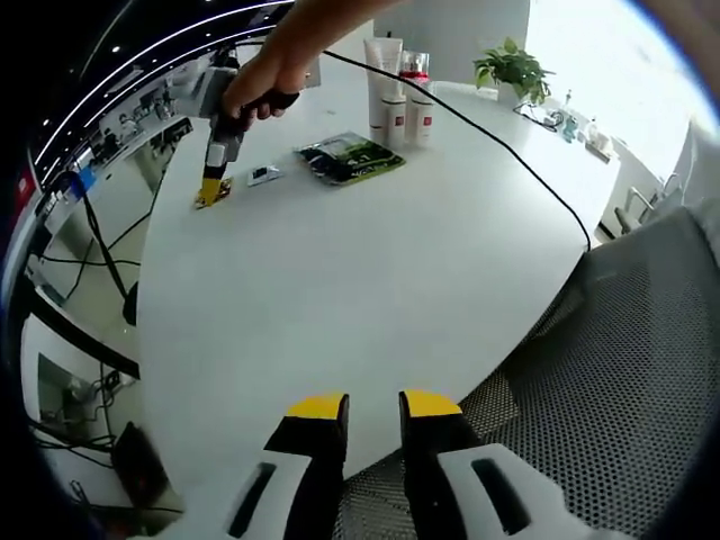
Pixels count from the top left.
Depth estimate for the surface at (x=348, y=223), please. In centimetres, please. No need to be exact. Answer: about 23 centimetres
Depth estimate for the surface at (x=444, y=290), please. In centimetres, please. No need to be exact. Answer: about 19 centimetres
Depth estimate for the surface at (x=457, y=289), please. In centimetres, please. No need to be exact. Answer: about 19 centimetres
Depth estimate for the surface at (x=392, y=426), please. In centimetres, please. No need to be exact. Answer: about 13 centimetres
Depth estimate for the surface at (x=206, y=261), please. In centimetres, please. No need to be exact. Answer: about 21 centimetres
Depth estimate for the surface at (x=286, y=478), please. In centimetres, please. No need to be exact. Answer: about 5 centimetres
